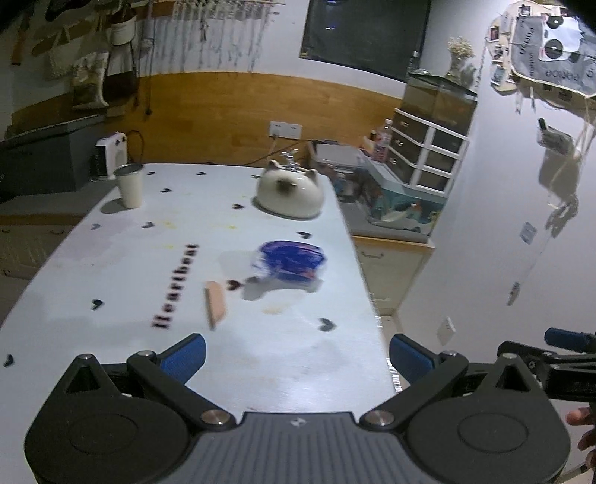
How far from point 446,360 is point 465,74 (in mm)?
1357

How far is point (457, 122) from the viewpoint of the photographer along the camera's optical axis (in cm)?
85.8

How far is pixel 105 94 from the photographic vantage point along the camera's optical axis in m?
1.038

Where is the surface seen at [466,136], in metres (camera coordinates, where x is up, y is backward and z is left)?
(0.559, -0.890, -0.700)

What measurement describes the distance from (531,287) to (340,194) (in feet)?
2.990

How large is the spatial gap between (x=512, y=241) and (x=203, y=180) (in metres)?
1.010

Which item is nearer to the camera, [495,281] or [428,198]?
[495,281]

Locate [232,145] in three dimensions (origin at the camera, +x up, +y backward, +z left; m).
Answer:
(0.699, -1.401, 0.355)

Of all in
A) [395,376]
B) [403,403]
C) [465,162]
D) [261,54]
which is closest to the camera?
[403,403]

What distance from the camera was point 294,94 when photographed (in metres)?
1.250

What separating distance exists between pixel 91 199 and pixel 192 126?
2.206 feet

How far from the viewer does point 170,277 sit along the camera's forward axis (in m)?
0.468

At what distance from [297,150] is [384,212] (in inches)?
25.51

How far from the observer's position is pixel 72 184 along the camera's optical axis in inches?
41.78

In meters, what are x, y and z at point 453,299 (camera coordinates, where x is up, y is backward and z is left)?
(-0.114, -1.003, -0.637)

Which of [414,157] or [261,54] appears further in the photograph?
[261,54]

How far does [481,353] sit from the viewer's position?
79.5 centimetres

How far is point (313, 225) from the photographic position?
67.1 centimetres

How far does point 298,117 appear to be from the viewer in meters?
1.330

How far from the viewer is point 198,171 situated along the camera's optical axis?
0.854 m

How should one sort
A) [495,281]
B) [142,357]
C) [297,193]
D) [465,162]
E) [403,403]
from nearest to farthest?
[403,403] < [142,357] < [297,193] < [495,281] < [465,162]

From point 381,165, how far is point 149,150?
128.4cm

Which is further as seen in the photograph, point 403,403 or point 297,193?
point 297,193
